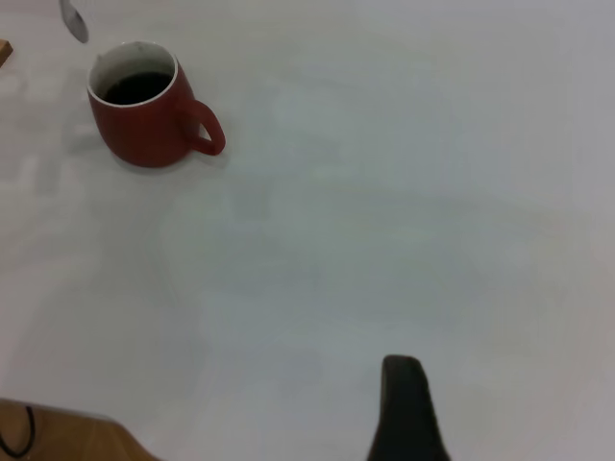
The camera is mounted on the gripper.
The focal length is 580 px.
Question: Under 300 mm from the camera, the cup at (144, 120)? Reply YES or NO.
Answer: NO

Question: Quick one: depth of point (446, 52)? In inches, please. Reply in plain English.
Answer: From the viewpoint of this photo, point (446, 52) is 26.0 in away.

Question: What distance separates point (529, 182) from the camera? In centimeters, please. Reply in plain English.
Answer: From where the picture was taken, point (529, 182) is about 57.3 cm away.

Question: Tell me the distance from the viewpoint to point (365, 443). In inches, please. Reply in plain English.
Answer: Relative to the camera, point (365, 443) sits at a depth of 17.7 in.

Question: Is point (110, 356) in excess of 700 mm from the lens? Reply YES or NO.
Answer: NO

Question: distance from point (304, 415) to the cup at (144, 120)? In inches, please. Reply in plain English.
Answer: From point (304, 415) to the cup at (144, 120) it is 11.2 in.

